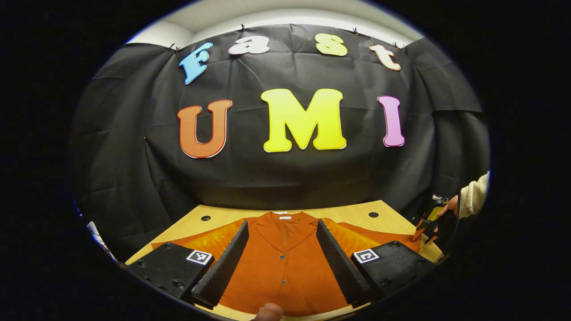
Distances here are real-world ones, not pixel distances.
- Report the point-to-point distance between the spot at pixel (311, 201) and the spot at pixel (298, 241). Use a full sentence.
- A straight line from the spot at pixel (311, 201) to the spot at pixel (298, 241) would be 27.5 centimeters long.
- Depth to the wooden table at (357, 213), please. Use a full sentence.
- From the lens, the wooden table at (357, 213) is about 61.5 centimeters away.
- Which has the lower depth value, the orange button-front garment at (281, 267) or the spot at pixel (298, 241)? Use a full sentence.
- Of the orange button-front garment at (281, 267) and the spot at pixel (298, 241), the lower depth value goes to the orange button-front garment at (281, 267).
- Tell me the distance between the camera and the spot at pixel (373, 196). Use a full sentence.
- The camera sees the spot at pixel (373, 196) at a depth of 67.9 centimeters.
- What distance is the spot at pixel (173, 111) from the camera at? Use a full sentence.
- The distance between the lens and the spot at pixel (173, 111) is 55.9 centimeters.
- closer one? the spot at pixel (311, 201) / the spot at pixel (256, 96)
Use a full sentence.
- Between the spot at pixel (256, 96) and the spot at pixel (311, 201), the nearer to the camera turns out to be the spot at pixel (256, 96).
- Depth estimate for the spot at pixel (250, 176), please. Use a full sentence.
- The distance between the lens and the spot at pixel (250, 176) is 63.1 centimeters.
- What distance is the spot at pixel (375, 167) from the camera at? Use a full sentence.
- The camera is separated from the spot at pixel (375, 167) by 61.6 centimeters.
